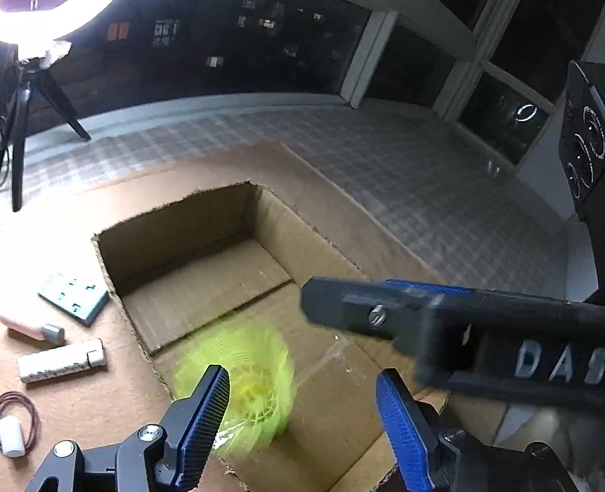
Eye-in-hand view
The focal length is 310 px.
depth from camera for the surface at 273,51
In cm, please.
60.4
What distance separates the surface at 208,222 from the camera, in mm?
289
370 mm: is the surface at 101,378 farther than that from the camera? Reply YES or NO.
NO
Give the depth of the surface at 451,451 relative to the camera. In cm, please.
6.0
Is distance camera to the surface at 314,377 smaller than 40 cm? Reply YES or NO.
YES
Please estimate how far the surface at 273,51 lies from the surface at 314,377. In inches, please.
26.1
